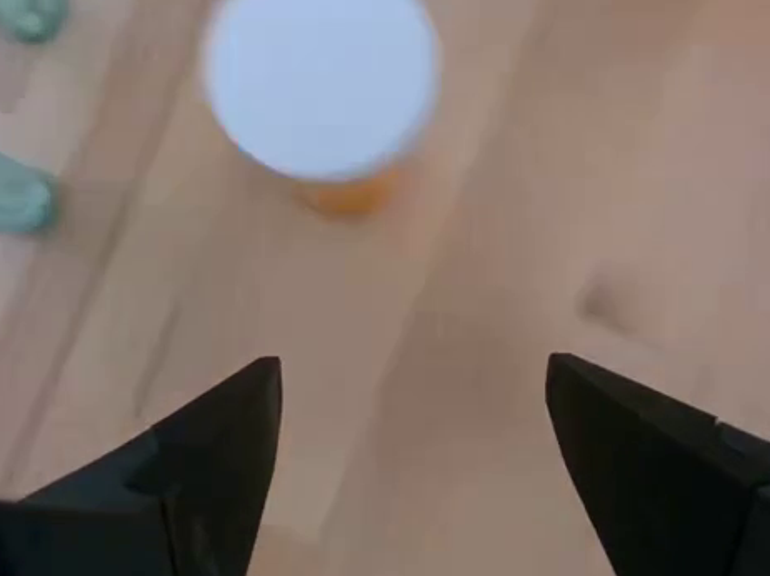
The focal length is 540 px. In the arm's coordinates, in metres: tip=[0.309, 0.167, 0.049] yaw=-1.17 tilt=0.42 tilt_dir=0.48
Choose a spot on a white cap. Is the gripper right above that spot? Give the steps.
White cap: at (322, 57)
Where the gripper would land: (411, 364)
Gap right in the image ≈ -0.020 m
Gap up in the image ≈ 0.062 m
Image right, in the arm's axes = (cos(yaw), sin(yaw)) = (cos(-1.17), sin(-1.17)) = (0.390, -0.921)
Image up, in the arm's axes = (-sin(yaw), cos(yaw)) = (0.921, 0.390)
Move = gap right × image right + gap up × image up = -0.020 × (0.390, -0.921) + 0.062 × (0.921, 0.390) = (0.049, 0.043) m
Goal = tip + move = (0.309, 0.167) + (0.049, 0.043) = (0.358, 0.210) m
Length of the move = √(0.049² + 0.043²) = 0.065 m
Lined up (within 0.02 m)? 0.065 ≥ 0.02, so no
